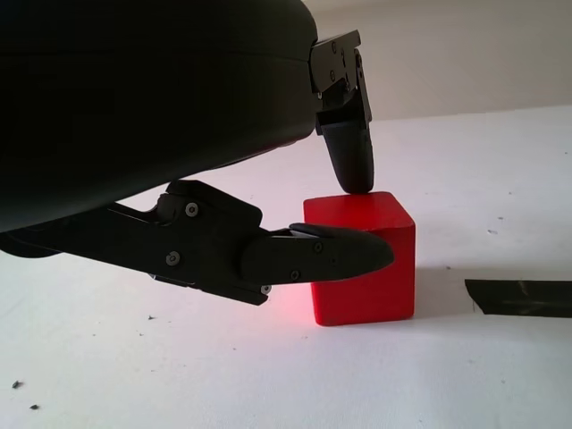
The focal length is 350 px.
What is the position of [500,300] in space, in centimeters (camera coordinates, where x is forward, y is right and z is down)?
(14.5, 9.0, 3.8)

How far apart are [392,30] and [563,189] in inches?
11.26

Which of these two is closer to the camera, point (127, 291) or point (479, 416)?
point (479, 416)

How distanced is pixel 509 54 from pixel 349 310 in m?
0.393

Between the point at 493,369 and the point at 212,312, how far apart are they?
0.117m

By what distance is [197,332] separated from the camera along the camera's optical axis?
6.16 inches

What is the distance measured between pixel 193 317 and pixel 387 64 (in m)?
0.391

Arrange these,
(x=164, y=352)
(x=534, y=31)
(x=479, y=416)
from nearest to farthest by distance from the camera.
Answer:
(x=479, y=416)
(x=164, y=352)
(x=534, y=31)

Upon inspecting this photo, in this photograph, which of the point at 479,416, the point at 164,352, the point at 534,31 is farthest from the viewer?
the point at 534,31

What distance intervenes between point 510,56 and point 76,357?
478 mm

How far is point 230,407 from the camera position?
123 mm

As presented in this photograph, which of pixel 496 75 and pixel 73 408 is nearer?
pixel 73 408

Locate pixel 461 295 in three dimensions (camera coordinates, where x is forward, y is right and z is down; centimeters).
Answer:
(15.2, 7.7, 3.7)

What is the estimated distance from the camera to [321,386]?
12.6 centimetres

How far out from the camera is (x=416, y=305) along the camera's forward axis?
5.98 inches

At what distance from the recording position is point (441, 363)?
12.7cm

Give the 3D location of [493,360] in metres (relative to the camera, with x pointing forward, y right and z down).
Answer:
(0.124, 0.074, 0.053)

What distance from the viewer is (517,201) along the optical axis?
211 millimetres

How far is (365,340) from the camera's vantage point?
141mm

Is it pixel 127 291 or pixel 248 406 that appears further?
pixel 127 291

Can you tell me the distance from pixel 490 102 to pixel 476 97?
0.052 feet

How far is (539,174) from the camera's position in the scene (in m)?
0.237

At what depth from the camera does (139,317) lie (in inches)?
6.70
